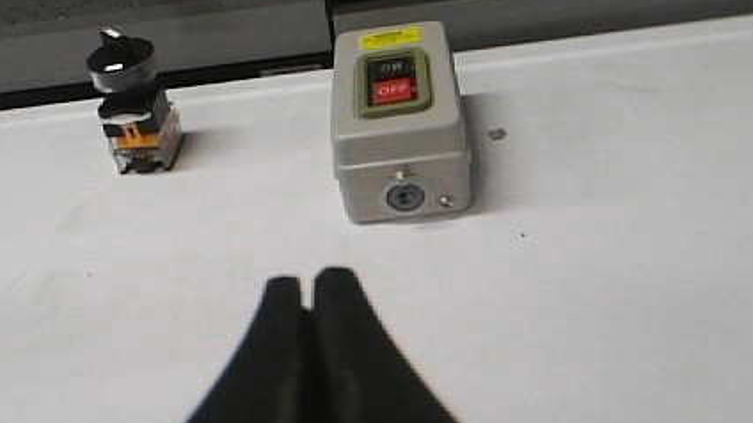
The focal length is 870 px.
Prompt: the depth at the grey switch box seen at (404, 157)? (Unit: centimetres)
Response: 37.1 cm

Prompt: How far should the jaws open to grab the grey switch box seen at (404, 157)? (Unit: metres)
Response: 0.056 m

